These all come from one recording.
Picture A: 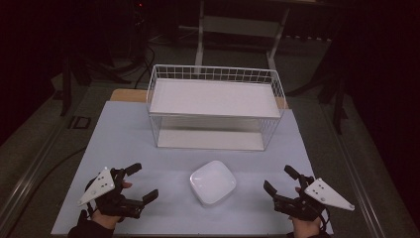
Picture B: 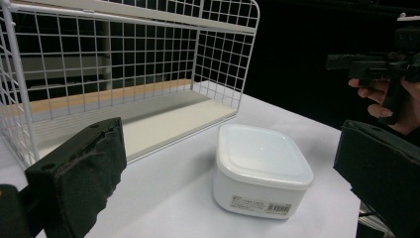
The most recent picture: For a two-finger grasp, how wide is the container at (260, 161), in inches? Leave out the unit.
4.1
